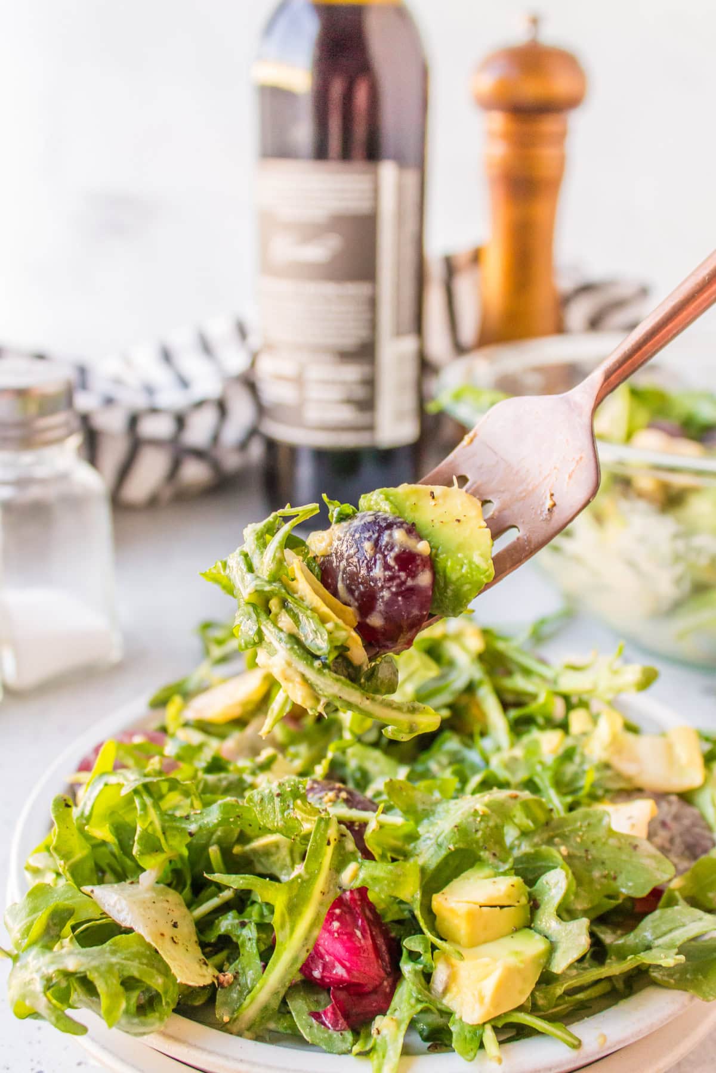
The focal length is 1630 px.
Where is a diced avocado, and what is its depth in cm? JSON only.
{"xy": [443, 537], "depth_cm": 33.2}
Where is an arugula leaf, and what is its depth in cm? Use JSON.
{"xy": [289, 921], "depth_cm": 32.4}
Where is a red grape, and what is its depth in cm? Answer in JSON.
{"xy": [381, 576], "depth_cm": 31.9}
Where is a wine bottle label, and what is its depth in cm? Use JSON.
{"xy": [339, 303], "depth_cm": 57.2}
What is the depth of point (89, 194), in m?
0.795
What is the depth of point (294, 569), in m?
0.318
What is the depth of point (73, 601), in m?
0.538
